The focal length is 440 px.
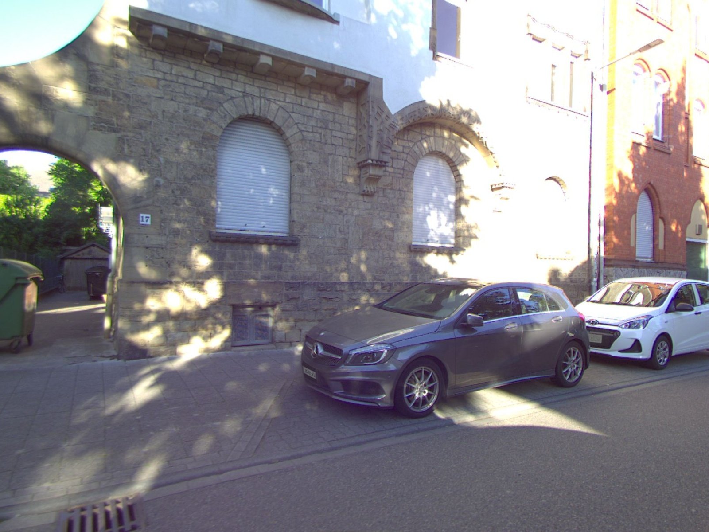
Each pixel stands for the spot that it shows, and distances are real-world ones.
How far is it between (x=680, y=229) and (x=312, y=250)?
14.6 metres

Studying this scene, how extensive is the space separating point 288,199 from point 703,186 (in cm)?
1665

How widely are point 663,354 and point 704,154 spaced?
13.3m

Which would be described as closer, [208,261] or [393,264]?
[208,261]

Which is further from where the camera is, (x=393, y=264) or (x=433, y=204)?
(x=433, y=204)

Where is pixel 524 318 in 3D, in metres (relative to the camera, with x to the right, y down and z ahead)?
(2.17, 0.64, 5.59)

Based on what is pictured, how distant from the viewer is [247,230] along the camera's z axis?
25.6 feet

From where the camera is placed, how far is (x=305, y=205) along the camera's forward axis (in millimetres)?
8169

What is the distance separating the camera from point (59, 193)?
3170 centimetres

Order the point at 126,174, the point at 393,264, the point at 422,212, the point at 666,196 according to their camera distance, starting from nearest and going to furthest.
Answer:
the point at 126,174 < the point at 393,264 < the point at 422,212 < the point at 666,196

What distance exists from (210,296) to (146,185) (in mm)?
1945

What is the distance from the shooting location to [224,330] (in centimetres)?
731

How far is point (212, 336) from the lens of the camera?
7.25 meters

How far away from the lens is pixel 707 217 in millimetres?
16666

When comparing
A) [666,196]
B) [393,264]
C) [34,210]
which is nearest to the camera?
[393,264]

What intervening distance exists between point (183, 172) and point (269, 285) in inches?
90.1

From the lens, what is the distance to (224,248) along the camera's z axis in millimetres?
7437

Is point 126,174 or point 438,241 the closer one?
point 126,174

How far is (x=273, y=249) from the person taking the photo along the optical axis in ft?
25.7

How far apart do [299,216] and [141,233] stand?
2.69 metres

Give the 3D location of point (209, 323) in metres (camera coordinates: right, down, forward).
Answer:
(-2.39, 0.91, 7.18)

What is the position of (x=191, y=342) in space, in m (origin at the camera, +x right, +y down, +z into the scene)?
(-2.64, 1.19, 7.01)

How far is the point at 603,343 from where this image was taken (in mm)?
7578
